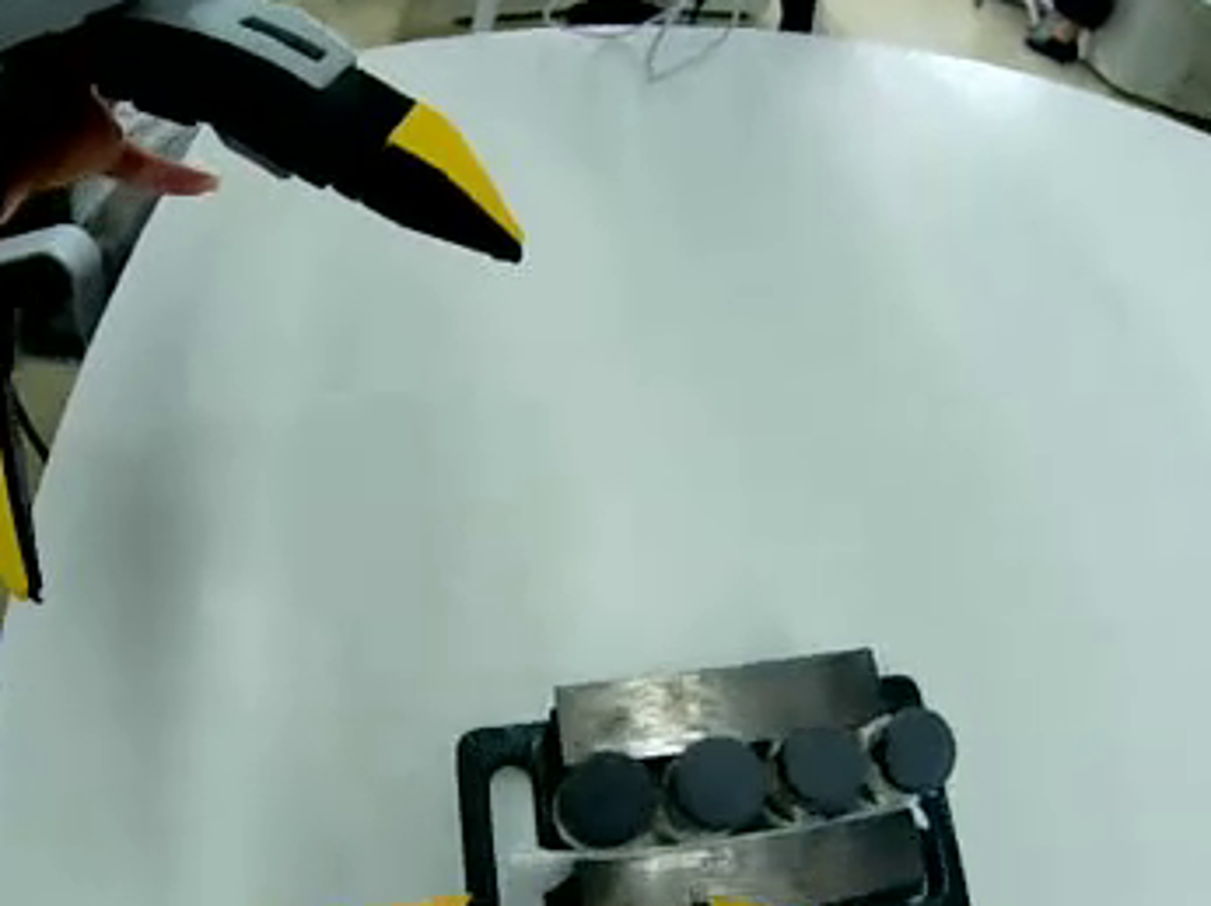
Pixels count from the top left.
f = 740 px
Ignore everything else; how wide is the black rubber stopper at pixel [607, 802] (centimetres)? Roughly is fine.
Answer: About 2 cm.
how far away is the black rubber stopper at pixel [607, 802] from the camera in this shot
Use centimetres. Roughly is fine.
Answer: About 14 cm.
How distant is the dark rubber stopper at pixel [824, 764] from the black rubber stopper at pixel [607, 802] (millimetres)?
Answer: About 44 mm.
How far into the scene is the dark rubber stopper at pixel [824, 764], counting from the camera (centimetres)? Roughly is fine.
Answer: About 14 cm.
